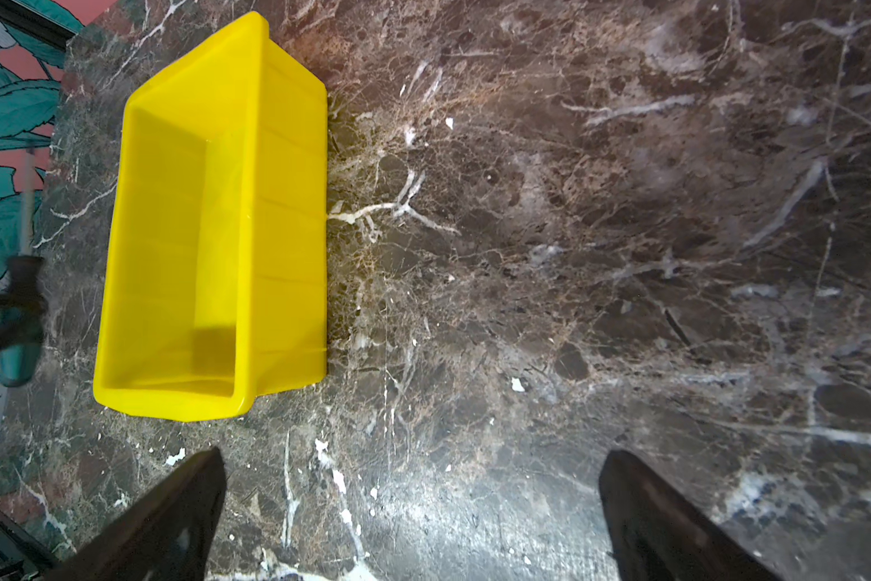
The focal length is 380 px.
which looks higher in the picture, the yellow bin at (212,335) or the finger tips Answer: the yellow bin at (212,335)
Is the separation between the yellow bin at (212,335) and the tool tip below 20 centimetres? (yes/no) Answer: no
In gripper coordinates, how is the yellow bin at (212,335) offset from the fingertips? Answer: 17.3 centimetres left, then 12.3 centimetres down, then 20.2 centimetres forward
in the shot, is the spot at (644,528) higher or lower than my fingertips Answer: lower
